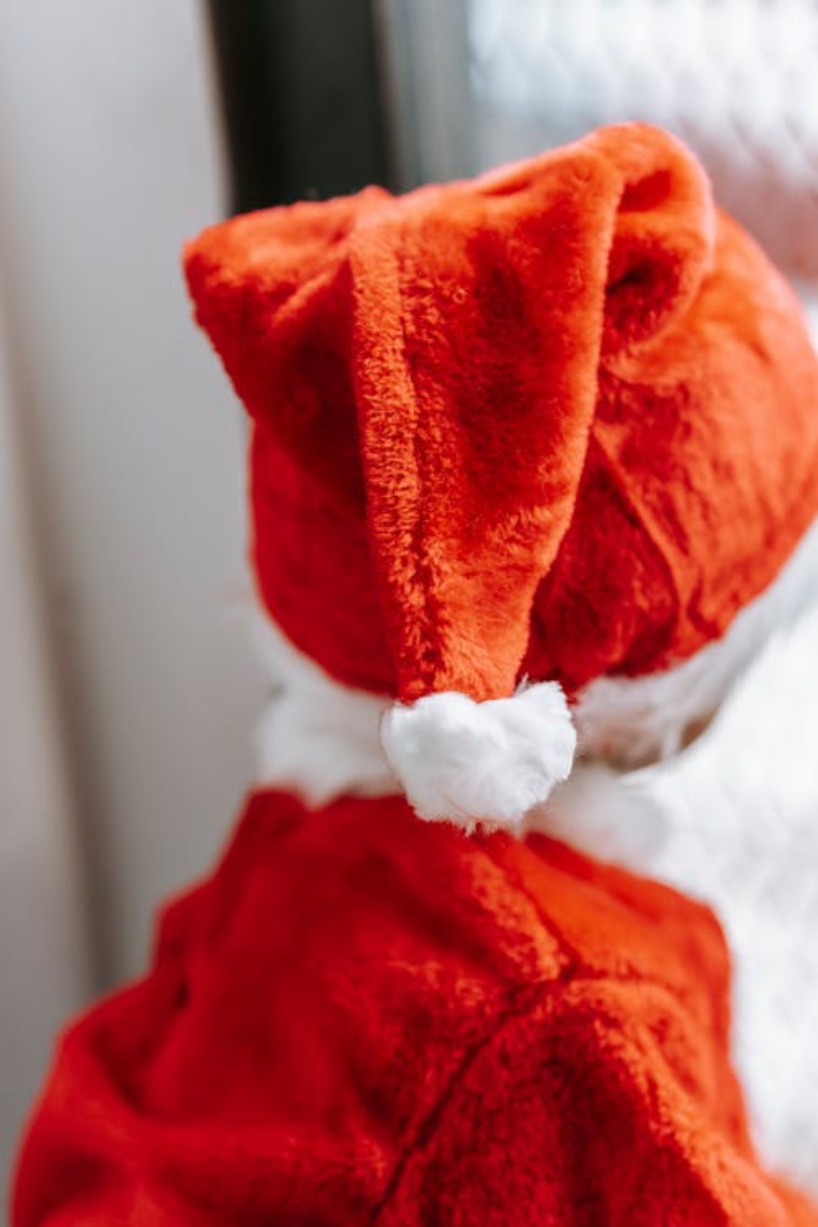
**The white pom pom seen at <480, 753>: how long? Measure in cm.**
5.5 cm

